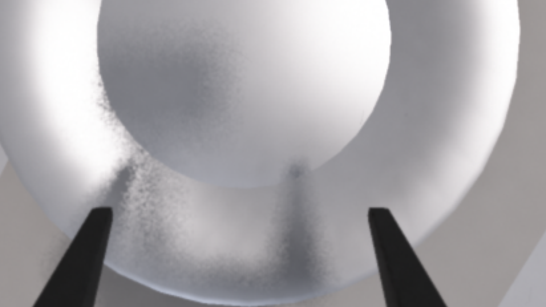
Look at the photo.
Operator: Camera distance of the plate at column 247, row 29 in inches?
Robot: The plate sits about 9.5 in away.
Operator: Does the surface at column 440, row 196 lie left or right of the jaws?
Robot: The answer is right.
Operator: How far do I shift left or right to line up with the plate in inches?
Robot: Maybe 0.1 in to the right.
